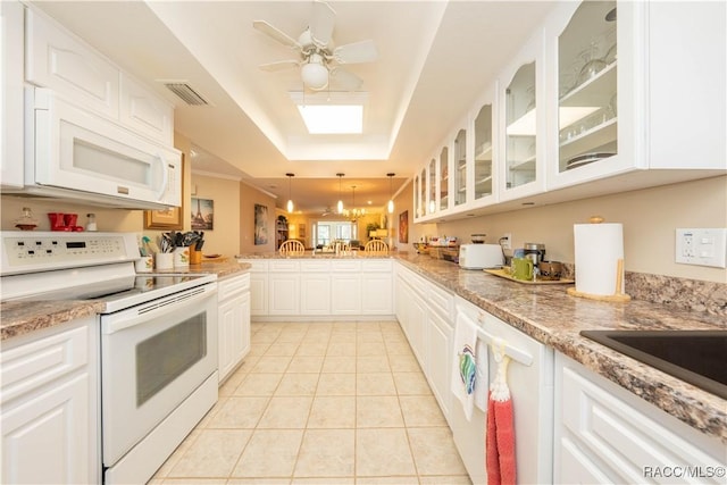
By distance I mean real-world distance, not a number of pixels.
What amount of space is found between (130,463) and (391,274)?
2.97 metres

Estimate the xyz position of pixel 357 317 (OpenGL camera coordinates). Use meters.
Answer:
(-0.08, -1.01, -3.78)

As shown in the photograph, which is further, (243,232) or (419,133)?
(243,232)

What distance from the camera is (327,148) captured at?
3.59 m

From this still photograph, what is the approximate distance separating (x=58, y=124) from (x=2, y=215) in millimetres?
536

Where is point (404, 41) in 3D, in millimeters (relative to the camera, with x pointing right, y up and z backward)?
(267, 1293, -1807)

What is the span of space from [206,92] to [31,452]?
6.58 ft

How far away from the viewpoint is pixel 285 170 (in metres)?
4.12

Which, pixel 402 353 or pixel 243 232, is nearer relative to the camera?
pixel 402 353

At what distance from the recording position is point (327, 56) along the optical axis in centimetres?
175

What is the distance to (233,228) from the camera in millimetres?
5586

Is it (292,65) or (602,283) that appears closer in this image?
(602,283)

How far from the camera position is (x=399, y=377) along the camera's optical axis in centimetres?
225

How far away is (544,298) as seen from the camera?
118cm

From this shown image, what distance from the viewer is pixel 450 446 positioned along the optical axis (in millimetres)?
1513

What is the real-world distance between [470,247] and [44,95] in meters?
2.47

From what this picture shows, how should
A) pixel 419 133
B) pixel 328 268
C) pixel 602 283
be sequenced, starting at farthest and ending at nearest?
pixel 328 268 → pixel 419 133 → pixel 602 283

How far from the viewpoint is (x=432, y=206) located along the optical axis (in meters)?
3.21

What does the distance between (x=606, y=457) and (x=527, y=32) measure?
1659mm

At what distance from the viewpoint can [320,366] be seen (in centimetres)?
246

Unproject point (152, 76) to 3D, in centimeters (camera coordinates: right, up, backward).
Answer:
(-131, 103, -174)

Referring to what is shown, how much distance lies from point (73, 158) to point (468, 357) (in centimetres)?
196

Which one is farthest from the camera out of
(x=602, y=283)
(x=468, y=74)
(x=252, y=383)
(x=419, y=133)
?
(x=419, y=133)
